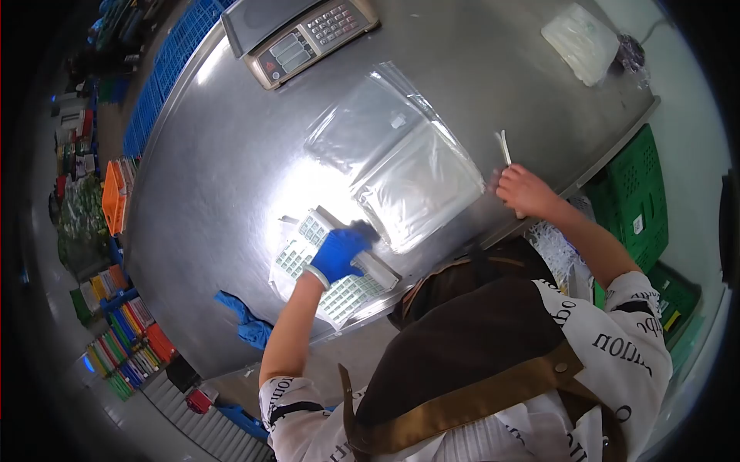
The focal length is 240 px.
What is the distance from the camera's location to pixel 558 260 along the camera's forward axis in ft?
2.59

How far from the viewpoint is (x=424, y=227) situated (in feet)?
1.60

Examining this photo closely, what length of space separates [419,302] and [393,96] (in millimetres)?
403

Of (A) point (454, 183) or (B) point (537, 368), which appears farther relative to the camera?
(A) point (454, 183)

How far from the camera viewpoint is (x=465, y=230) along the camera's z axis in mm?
506

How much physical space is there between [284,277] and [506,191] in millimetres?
561

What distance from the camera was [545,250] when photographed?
83.6cm

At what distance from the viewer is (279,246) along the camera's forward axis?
567mm

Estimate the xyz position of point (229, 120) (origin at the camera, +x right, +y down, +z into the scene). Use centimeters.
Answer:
(-38.4, -28.7, 48.7)

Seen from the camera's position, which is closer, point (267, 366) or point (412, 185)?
point (267, 366)

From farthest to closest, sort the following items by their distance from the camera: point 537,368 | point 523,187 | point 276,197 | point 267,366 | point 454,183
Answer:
point 276,197, point 454,183, point 523,187, point 267,366, point 537,368

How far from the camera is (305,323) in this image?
0.37 metres

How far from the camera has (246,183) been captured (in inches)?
21.08

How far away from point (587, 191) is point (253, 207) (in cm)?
89.3

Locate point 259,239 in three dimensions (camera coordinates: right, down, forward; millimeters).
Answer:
(-307, 26, 572)

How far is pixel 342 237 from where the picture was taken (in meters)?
0.46

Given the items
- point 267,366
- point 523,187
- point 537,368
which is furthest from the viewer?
point 523,187

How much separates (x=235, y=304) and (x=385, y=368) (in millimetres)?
602

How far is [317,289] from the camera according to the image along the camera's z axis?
0.40 meters

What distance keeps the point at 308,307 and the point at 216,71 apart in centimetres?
69.3

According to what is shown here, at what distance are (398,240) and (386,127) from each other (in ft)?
0.78

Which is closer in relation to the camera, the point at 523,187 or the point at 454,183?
the point at 523,187

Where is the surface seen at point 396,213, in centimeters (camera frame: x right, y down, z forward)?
(4.1, -3.5, 49.1)
